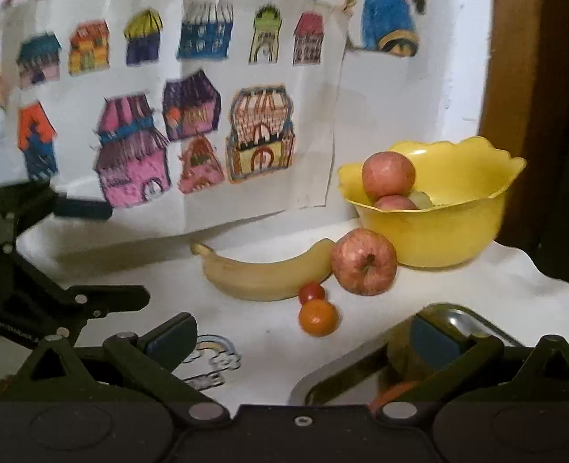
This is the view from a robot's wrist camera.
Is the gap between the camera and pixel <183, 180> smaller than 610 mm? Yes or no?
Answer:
yes
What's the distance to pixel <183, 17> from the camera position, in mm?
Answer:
about 255 mm
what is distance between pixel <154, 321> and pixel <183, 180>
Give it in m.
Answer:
about 0.143 m
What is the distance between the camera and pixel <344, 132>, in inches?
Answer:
about 15.8 in
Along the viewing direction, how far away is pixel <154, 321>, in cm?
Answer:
about 28.2 cm
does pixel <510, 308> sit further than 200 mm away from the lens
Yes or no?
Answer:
yes
